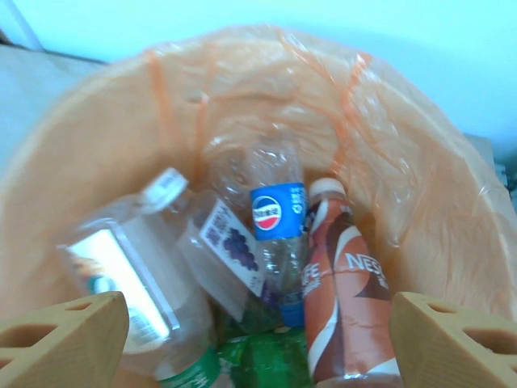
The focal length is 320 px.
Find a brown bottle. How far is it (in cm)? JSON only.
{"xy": [343, 315], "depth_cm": 18.6}
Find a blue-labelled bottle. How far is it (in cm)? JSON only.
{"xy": [279, 242], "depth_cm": 24.4}
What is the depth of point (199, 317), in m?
0.210
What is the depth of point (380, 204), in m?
0.257
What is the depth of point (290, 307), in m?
0.249
